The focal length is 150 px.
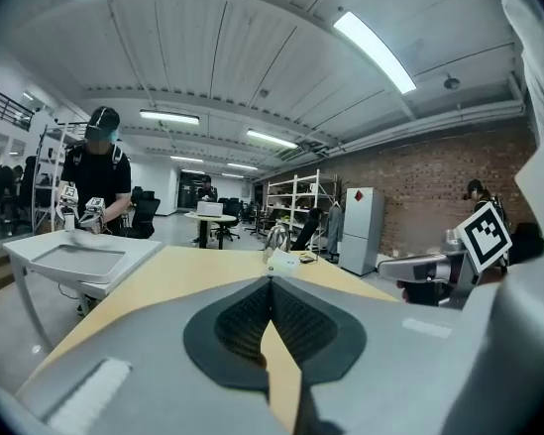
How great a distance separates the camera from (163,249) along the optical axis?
0.755 m

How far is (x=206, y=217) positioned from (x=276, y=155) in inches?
121.45

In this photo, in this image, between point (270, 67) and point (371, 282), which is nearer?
point (270, 67)

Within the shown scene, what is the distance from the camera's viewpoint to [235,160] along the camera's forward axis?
5085 millimetres

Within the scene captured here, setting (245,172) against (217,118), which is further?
(245,172)

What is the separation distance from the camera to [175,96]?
178.7 centimetres

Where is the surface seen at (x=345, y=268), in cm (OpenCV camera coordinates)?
(133.1, 93.4, 253.4)

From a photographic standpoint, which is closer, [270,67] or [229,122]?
[270,67]

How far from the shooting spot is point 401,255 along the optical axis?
2.098m

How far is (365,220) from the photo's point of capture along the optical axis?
2242mm

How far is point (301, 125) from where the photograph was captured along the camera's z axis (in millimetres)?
2816

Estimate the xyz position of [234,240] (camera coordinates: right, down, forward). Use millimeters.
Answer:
(-1002, 617, 3919)

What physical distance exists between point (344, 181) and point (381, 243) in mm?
1612

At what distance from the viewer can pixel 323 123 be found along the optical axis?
103.66 inches

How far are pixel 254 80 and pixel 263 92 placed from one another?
0.279m

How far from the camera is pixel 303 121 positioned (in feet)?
8.746

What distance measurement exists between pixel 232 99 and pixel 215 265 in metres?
2.709

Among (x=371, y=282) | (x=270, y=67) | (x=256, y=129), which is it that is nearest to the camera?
(x=270, y=67)

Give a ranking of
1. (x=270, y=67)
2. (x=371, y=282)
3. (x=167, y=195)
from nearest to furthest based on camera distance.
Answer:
(x=270, y=67), (x=371, y=282), (x=167, y=195)

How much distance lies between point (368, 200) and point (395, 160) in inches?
40.89

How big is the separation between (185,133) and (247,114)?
7.333 ft

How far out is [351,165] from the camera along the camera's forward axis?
3.086 m

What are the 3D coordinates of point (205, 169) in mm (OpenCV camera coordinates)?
(-2388, -1692, 4920)
